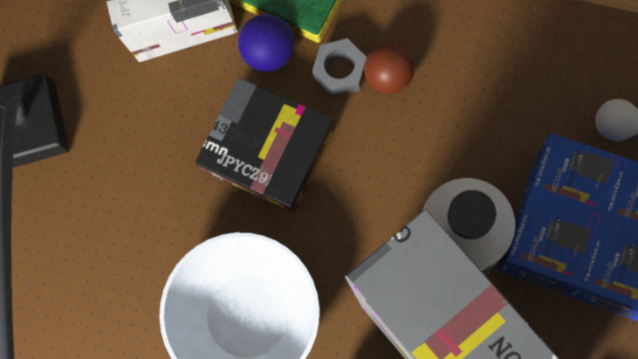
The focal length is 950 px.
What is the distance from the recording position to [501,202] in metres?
0.64

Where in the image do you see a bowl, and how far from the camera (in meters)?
(239,314), 0.738 meters

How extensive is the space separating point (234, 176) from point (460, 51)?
8.23 inches

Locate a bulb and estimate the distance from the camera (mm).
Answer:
(625, 120), 717 mm

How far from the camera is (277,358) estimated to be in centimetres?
72.0

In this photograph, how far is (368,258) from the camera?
20.12 inches

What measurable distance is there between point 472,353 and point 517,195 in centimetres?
26.9

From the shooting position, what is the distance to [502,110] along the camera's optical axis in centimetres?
75.8

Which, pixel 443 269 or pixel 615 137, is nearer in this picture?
pixel 443 269

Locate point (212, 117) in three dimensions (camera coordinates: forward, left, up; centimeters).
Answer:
(77.7, 8.7, 5.1)

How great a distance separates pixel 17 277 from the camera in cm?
76.3

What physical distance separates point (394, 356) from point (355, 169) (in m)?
0.15

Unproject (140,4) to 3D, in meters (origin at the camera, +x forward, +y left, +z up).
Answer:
(0.722, 0.137, 0.133)

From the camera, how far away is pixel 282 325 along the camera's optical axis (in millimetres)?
733

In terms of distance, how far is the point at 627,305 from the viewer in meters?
0.66

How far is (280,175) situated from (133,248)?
0.14 metres

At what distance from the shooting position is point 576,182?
68.1 cm

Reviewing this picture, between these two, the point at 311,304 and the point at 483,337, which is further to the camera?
the point at 311,304

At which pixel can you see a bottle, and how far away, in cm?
[475, 218], 60.2 cm
